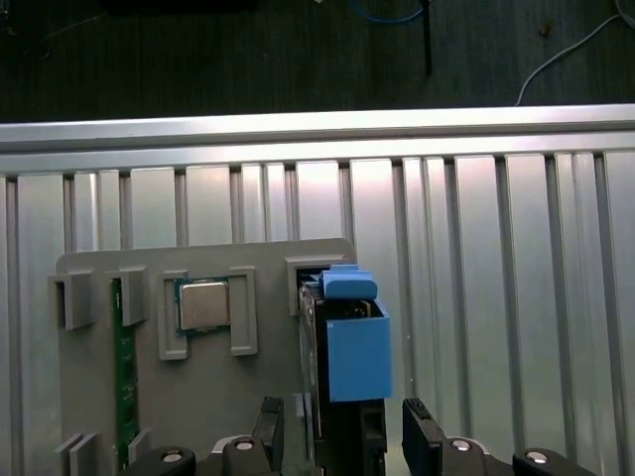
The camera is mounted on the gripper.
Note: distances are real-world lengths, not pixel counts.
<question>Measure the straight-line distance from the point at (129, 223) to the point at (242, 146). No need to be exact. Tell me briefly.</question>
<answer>It's about 0.10 m.</answer>
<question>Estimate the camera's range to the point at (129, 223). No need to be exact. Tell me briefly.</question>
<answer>The point at (129, 223) sits about 0.27 m away.</answer>
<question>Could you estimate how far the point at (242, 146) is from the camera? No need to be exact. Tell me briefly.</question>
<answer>It's 0.28 m away.</answer>
